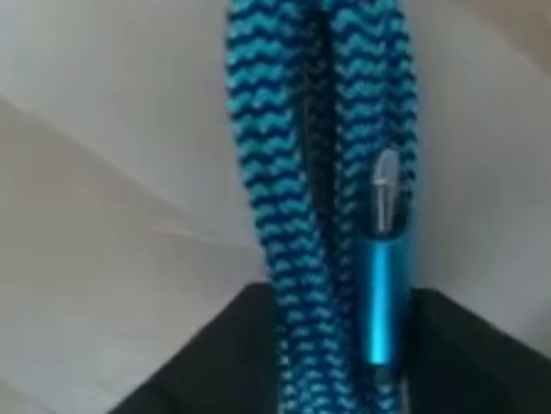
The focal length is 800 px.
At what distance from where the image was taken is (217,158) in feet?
0.352

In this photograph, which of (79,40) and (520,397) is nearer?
(520,397)

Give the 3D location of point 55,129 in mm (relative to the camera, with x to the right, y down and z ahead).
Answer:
(-30, -11, 108)

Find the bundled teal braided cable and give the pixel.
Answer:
(328, 104)

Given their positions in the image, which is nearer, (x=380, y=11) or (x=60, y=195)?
(x=380, y=11)

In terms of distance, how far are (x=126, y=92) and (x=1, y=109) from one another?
1.8 cm

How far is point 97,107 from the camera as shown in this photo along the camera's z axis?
0.346ft

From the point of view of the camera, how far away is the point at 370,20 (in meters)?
0.091

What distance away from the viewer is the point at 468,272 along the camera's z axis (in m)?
0.112

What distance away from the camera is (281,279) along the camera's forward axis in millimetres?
101

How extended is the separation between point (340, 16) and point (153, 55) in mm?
25

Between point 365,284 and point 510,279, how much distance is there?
0.077 feet

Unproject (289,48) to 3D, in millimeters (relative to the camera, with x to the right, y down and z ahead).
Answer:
(2, -18, 93)

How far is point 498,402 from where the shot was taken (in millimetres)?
74

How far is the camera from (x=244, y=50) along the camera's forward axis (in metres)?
0.093

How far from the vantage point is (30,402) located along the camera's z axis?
0.132 metres
